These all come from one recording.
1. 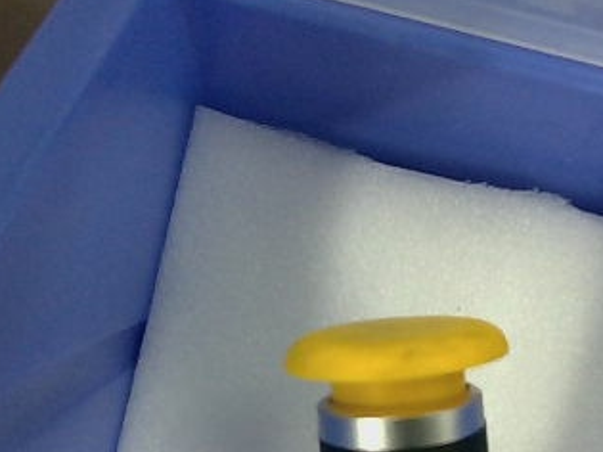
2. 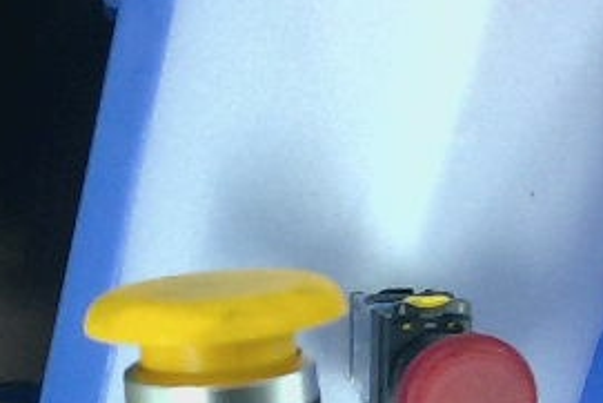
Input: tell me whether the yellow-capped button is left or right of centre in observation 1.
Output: right
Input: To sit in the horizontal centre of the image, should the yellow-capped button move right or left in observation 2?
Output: right
